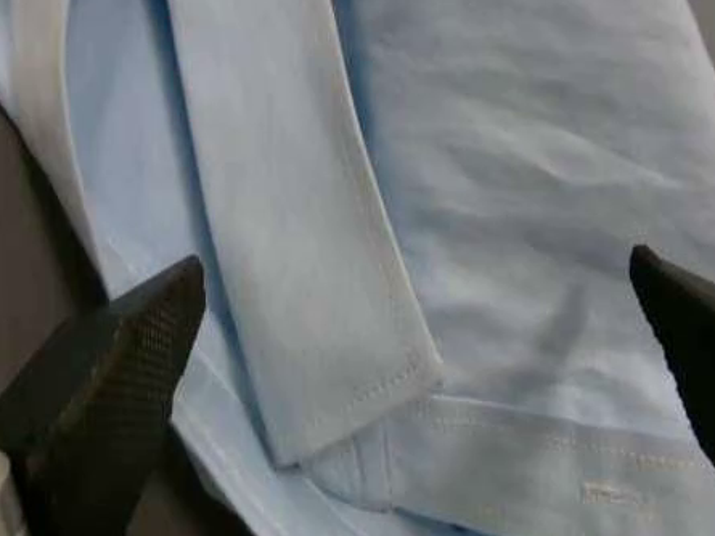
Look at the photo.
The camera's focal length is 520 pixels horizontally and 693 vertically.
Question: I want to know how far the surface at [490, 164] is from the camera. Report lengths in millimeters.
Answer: 161 mm

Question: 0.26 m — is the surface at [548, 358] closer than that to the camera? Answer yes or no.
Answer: yes

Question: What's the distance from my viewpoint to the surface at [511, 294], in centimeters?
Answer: 15.6 cm

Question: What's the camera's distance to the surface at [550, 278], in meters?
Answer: 0.155 m

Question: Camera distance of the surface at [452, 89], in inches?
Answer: 6.4 in

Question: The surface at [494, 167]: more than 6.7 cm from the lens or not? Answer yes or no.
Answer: yes

